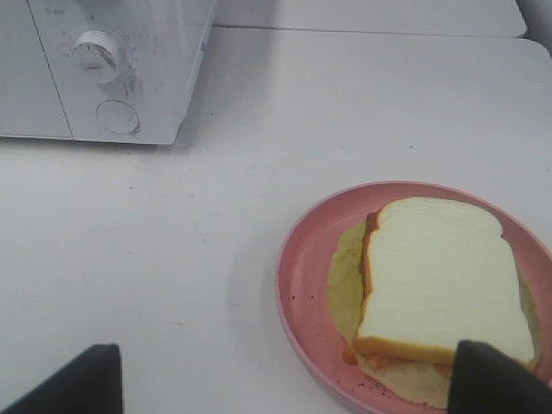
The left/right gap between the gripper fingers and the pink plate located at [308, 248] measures two centimetres right.
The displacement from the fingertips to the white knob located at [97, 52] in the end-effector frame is fourteen centimetres left, five centimetres up and thirty-six centimetres forward.
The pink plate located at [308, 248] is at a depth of forty-five centimetres.
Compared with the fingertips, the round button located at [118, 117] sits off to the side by fourteen centimetres left.
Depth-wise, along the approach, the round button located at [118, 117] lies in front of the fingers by forty-one centimetres.
